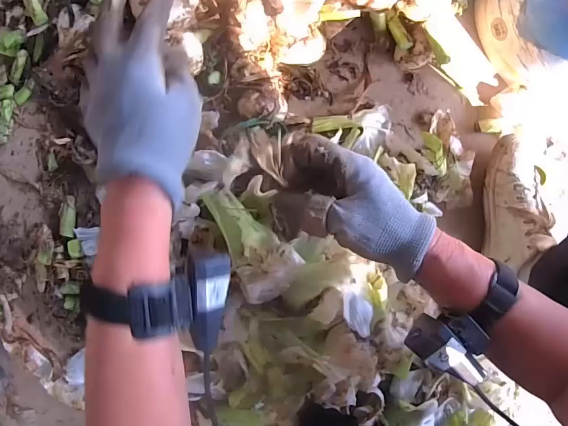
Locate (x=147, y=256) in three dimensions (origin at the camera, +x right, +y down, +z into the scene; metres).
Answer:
(-0.084, 0.026, 0.235)

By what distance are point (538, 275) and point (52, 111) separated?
24.38 inches

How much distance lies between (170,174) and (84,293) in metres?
0.099

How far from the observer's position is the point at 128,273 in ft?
0.750

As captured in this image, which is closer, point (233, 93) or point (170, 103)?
point (170, 103)

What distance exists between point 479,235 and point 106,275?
467 millimetres

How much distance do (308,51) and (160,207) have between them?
23.7 cm

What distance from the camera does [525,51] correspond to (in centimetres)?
42.0

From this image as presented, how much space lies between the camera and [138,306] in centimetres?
22.9

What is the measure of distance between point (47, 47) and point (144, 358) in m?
0.361

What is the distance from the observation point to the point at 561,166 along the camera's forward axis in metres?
0.540

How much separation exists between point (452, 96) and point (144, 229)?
431 mm

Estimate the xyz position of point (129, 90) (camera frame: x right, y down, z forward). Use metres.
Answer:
(-0.098, -0.076, 0.232)

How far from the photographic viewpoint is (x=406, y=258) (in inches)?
10.68

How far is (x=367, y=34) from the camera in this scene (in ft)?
1.513

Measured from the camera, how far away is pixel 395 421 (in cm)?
40.3

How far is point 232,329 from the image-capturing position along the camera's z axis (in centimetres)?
38.7

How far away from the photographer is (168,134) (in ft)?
0.782

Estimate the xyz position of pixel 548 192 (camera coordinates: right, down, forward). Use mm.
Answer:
(394, -33, 511)
